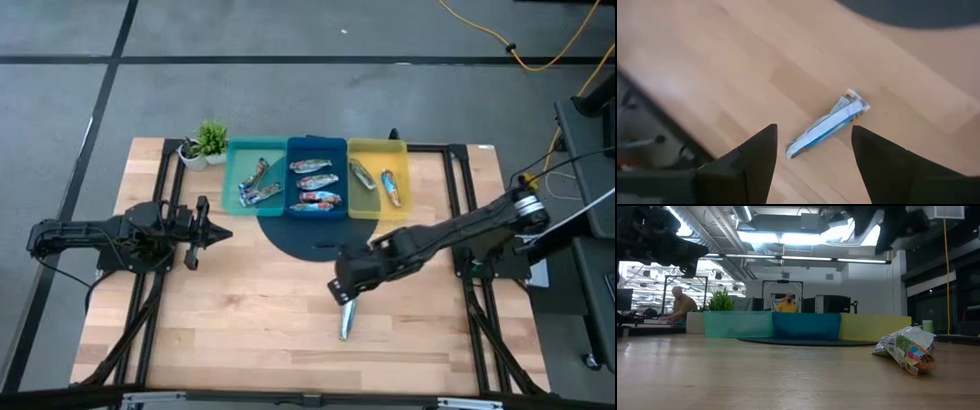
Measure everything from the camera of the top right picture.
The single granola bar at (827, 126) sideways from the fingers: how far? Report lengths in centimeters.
2.9 right
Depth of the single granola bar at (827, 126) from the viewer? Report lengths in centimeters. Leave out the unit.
25.0
